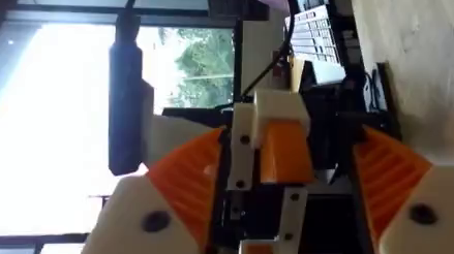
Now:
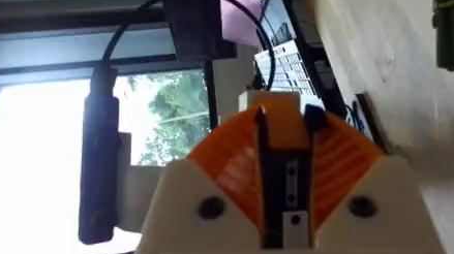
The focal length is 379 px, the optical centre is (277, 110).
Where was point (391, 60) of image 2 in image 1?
[415, 31]
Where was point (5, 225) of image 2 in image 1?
[34, 154]
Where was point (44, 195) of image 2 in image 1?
[71, 131]
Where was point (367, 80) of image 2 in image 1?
[390, 48]
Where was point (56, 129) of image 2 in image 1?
[87, 70]
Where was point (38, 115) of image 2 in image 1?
[72, 54]
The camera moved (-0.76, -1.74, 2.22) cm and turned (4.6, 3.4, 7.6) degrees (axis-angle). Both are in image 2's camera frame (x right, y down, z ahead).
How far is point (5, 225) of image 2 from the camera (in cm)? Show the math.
Same point in image 1: (34, 154)
Lens distortion: small
With the camera's turn undone = (34, 154) rotated by (-4.6, -3.4, -7.6) degrees = (7, 223)
Parallax in x = 7 - 5 = 2 px, too small to triangulate
Estimated depth ~ 276.6 cm
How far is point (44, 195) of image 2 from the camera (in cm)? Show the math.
Same point in image 1: (71, 131)
Lens distortion: small
With the camera's turn undone = (71, 131) rotated by (-4.6, -3.4, -7.6) degrees = (45, 193)
Parallax in y = 193 - 195 = -2 px, too small to triangulate
Estimated depth ~ 296.8 cm
